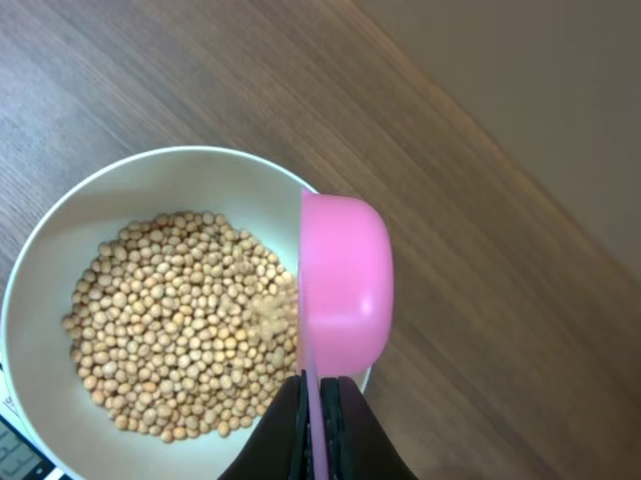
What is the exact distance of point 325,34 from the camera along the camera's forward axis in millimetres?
410

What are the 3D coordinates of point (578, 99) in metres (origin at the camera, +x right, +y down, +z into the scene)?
(0.220, -0.120, 0.366)

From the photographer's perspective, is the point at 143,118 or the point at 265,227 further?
the point at 143,118

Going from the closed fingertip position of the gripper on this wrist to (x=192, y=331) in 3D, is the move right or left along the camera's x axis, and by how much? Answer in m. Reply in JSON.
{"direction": "left", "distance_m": 0.069}

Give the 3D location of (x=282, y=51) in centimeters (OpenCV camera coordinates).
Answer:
(-3.4, -17.0, 38.7)

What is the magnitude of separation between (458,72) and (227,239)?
0.295 m

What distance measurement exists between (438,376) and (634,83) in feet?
0.901

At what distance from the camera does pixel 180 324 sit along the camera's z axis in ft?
0.767

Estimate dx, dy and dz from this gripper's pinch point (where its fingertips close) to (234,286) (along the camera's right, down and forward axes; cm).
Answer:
(-5.0, -0.8, 15.9)

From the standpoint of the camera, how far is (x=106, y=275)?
22.7cm

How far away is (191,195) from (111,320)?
0.080 metres

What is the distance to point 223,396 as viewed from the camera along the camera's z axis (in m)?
0.243

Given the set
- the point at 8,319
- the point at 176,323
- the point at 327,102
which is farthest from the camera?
the point at 327,102

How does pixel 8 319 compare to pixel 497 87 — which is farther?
pixel 497 87

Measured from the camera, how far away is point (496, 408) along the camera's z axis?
35.1 cm

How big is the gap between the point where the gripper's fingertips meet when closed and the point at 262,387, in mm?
166

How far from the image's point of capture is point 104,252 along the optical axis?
0.231 metres

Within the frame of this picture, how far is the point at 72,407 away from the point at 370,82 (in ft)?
1.151

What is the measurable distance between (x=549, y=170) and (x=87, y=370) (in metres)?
0.427

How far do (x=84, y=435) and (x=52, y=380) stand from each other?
2.9cm

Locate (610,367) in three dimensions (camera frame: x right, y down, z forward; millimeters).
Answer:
(274, 120, 405)

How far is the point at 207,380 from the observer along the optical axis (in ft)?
0.772

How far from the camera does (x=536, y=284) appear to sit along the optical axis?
0.404m

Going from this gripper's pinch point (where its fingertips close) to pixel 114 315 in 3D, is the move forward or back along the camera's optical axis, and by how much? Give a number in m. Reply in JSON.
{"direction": "forward", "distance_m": 0.126}

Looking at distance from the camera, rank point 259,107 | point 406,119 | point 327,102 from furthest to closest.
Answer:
point 406,119
point 327,102
point 259,107

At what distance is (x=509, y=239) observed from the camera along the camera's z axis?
1.344 feet
